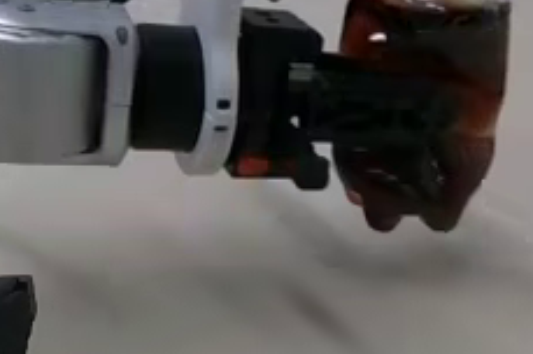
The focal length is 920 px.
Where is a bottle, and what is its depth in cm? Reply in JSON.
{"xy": [431, 8], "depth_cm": 35.6}
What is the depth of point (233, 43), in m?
0.329
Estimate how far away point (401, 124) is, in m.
0.358
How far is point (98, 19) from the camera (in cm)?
31.8
